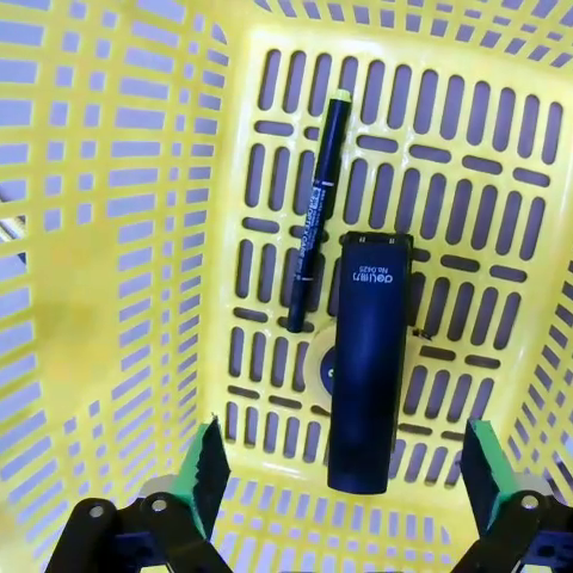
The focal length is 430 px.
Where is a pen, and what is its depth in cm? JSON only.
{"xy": [334, 125], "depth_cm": 20.2}
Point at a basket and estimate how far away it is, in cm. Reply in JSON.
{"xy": [536, 136], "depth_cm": 19.9}
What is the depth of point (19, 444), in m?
0.118
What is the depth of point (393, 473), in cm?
27.2
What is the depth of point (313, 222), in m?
0.218
